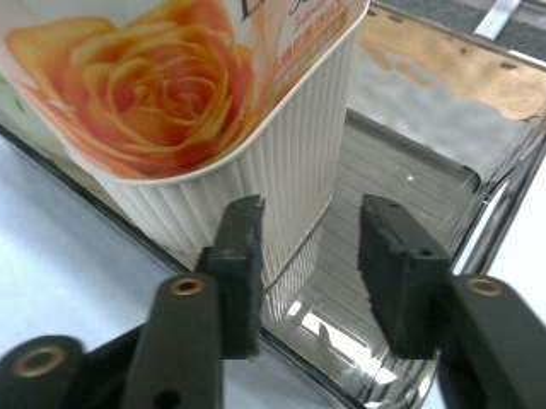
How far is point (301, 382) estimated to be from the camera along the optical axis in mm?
167

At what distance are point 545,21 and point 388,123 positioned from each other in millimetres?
1412

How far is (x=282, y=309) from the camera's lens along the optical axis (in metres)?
0.182

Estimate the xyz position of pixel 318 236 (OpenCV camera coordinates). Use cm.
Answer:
(2.4, 1.7, 19.9)

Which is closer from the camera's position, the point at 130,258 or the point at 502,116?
the point at 502,116

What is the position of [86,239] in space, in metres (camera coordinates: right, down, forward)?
(-0.103, 0.019, 0.206)

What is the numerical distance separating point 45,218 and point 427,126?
22.6cm

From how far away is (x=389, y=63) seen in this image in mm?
195

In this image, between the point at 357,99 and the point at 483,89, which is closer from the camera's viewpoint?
the point at 483,89

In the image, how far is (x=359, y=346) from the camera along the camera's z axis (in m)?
0.172

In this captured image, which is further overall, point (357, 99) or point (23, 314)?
point (357, 99)

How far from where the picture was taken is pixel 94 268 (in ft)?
0.650

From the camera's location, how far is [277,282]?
0.188 meters

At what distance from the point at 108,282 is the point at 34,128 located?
0.311 feet

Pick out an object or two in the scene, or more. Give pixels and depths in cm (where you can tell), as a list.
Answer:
- cream rose-printed bottle (174,103)
- empty tray floor (420,161): 21.8 cm

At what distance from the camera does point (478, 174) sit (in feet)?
0.688

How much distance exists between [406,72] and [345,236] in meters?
0.092

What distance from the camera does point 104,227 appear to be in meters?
0.209
